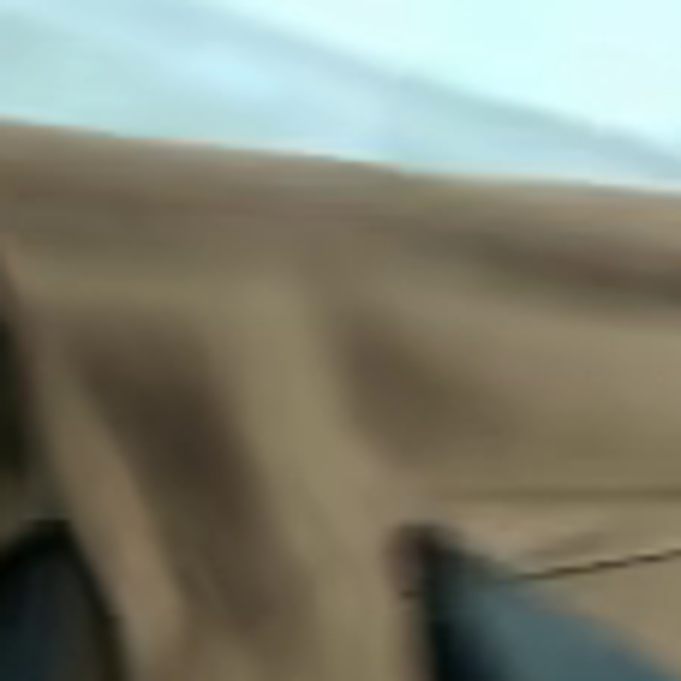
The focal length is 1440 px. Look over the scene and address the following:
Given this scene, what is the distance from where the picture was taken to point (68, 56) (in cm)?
20.0

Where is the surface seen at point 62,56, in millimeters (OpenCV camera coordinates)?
(-39, -40, 199)

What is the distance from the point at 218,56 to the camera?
0.216m

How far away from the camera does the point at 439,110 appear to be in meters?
0.246

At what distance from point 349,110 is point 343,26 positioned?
0.013 metres

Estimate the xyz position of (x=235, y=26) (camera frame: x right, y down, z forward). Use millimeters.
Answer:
(-16, -48, 217)

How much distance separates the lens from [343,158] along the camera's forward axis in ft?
0.768

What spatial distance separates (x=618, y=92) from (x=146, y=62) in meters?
0.104

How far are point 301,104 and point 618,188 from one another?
7.6cm

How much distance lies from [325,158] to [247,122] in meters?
0.016

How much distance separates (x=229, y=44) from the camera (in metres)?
0.217

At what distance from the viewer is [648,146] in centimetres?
28.1

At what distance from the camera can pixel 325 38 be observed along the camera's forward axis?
229mm

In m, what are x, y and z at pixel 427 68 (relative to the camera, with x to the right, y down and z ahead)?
(0.014, -0.046, 0.243)

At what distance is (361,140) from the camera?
9.30 inches

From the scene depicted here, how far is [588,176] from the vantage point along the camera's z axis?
0.272 metres
